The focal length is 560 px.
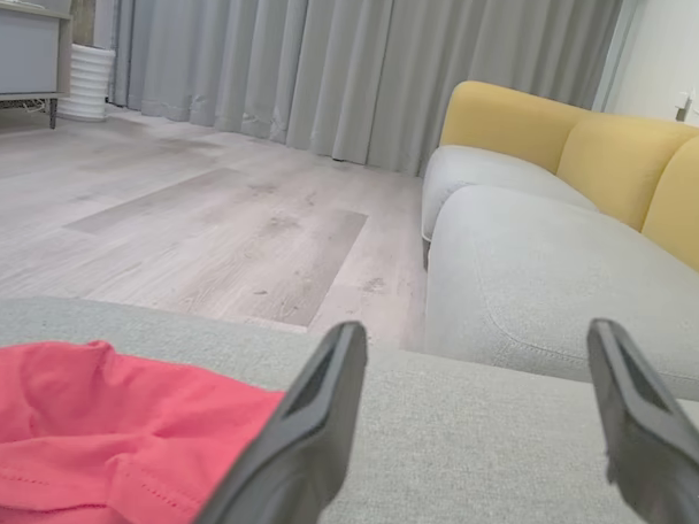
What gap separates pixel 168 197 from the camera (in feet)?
7.00

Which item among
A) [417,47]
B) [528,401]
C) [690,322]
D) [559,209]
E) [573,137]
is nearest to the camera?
[528,401]

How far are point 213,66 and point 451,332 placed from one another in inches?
130.22

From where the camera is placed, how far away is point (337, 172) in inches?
127.68

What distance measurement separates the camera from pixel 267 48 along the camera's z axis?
361.4 cm

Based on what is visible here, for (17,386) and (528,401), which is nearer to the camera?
(17,386)

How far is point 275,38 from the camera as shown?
141.27 inches

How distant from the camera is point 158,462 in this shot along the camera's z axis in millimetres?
222

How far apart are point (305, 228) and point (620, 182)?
110.5 cm

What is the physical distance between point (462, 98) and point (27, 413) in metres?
2.78

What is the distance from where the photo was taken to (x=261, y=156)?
3176mm

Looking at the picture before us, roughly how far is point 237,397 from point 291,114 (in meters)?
3.57

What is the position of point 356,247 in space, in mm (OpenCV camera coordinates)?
(32, -47, 1962)

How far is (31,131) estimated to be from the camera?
270.0cm

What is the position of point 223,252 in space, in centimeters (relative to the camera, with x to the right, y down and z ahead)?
(-34.1, -2.4, 169.0)

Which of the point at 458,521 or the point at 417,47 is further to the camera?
the point at 417,47

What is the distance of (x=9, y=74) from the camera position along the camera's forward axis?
2454 mm

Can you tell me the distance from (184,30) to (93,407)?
12.355 ft

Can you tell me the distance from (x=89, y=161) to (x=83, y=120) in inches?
34.68

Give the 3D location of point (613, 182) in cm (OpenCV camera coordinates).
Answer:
(92.1, -28.8, 185.6)

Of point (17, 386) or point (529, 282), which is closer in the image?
point (17, 386)

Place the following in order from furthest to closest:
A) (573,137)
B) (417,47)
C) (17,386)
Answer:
(417,47) > (573,137) > (17,386)

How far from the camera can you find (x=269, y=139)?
12.331ft
